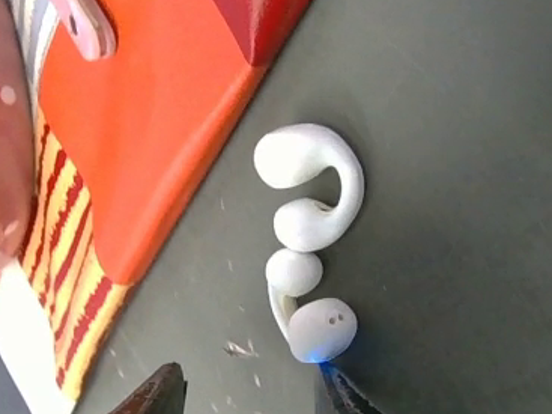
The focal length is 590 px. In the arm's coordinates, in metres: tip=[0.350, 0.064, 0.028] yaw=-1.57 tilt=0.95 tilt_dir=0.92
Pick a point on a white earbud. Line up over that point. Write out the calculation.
White earbud: at (294, 154)
Where the gripper would land: (292, 358)
Gap right in the picture ~ 0.008 m
Gap up in the picture ~ 0.055 m
Picture right, in the arm's axes = (cos(yaw), sin(yaw)) = (cos(-1.57), sin(-1.57)) = (0.001, -1.000)
Picture up, in the arm's axes = (-sin(yaw), cos(yaw)) = (1.000, 0.001)
Move = gap right * picture right + gap up * picture up = 0.008 * (0.001, -1.000) + 0.055 * (1.000, 0.001) = (0.055, -0.008) m
Goal = tip + move = (0.350, 0.064) + (0.055, -0.008) = (0.405, 0.056) m
Length of the move = sqrt(0.055**2 + (-0.008)**2) = 0.056 m
Lined up before moving (within 0.02 m)? 0.056 >= 0.02, so no
